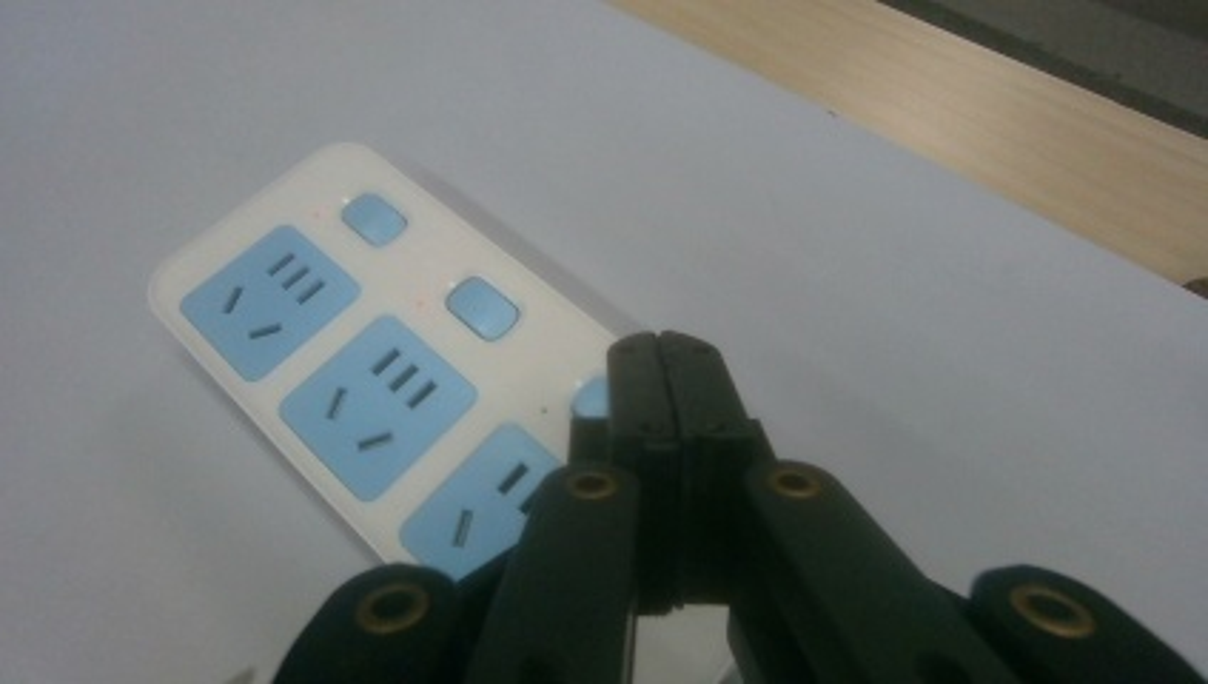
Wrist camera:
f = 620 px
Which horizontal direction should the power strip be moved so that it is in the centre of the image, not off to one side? right
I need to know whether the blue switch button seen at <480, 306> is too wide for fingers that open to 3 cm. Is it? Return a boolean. False
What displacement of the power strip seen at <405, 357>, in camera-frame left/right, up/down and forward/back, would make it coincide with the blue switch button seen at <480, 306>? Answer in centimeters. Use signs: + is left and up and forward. (-1.6, +1.2, +0.6)
